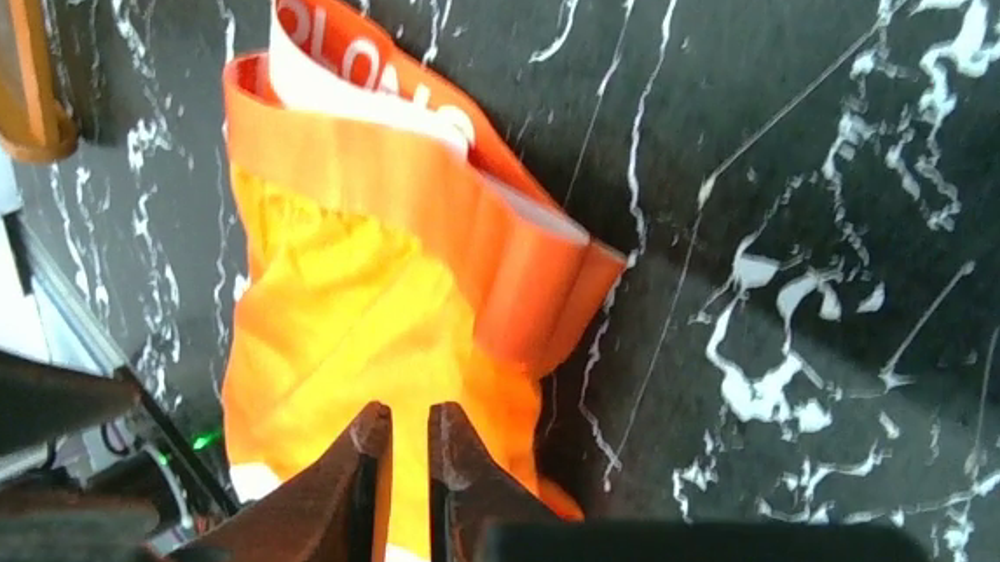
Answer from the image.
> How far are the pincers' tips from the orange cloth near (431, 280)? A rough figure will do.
About 3 inches.
